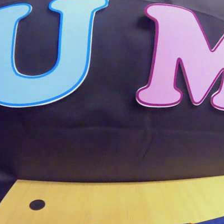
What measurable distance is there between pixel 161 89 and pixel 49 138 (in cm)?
32.9

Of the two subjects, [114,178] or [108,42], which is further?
[114,178]

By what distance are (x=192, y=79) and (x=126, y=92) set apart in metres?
0.17

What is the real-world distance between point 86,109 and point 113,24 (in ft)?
0.78

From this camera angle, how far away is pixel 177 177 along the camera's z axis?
1.778 ft

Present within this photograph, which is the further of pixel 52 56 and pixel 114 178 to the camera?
pixel 114 178

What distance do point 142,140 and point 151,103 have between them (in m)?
0.12

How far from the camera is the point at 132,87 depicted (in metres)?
0.42

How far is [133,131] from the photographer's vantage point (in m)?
0.47

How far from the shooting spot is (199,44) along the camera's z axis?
370 millimetres

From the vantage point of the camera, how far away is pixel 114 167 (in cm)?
51.9

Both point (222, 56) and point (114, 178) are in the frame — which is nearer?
point (222, 56)

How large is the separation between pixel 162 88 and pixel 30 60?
320 mm

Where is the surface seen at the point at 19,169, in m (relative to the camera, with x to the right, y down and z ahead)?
(-0.324, 0.202, 0.529)

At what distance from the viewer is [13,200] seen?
46.6 centimetres

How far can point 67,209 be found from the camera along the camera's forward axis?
44.0 centimetres

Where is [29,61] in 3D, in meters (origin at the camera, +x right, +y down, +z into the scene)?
(-0.194, -0.142, 0.376)

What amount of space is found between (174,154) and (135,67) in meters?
0.31

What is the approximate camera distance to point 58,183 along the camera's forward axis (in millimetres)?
559

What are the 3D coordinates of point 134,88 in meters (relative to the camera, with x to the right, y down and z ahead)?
(0.050, -0.065, 0.419)

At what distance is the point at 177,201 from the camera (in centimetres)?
45.6
